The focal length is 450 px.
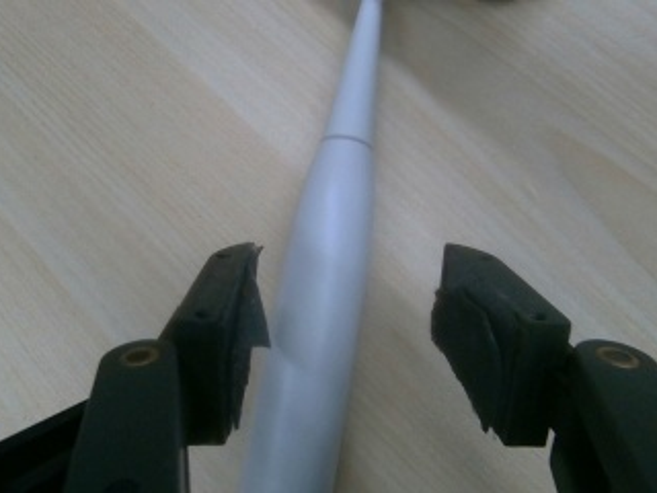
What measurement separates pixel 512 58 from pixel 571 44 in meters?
0.021

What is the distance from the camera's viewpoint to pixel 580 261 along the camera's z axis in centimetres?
14.0

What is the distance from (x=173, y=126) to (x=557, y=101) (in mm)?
128

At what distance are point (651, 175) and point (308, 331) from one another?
119 millimetres

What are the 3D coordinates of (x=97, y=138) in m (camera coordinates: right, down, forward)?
(-0.080, -0.037, 0.149)

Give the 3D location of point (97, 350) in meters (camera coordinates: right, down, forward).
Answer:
(-0.073, 0.033, 0.136)

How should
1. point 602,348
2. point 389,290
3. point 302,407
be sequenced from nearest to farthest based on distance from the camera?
point 602,348
point 302,407
point 389,290

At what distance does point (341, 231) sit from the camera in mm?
129

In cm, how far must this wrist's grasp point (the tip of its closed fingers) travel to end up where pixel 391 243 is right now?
3.4

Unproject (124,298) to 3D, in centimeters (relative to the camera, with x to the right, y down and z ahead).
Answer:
(-6.5, 1.7, 13.9)

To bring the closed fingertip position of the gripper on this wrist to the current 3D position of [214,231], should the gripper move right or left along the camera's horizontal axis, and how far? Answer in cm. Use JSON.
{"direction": "left", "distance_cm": 4.0}

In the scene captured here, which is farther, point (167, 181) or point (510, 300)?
point (167, 181)

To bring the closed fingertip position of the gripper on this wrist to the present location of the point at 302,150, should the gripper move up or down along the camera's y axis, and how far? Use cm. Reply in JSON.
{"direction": "up", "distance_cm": 3.8}

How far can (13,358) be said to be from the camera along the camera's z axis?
136 millimetres

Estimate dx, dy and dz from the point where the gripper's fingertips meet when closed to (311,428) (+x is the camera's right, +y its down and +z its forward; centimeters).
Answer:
(-0.8, 4.1, 0.3)

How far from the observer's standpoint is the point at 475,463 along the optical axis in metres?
0.130

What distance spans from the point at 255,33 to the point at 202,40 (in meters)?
0.019

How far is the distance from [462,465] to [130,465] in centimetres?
10.9

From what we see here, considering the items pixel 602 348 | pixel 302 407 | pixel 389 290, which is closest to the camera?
pixel 602 348

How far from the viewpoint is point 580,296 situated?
0.138 m

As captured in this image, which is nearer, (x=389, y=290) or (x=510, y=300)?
(x=510, y=300)

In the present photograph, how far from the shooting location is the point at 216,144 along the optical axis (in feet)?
0.487

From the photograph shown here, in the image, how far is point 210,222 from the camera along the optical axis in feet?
0.471

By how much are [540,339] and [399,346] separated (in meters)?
0.069

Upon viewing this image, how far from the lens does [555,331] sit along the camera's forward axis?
0.070 m

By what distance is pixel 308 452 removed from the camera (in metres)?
0.116

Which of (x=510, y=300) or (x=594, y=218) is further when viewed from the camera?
(x=594, y=218)
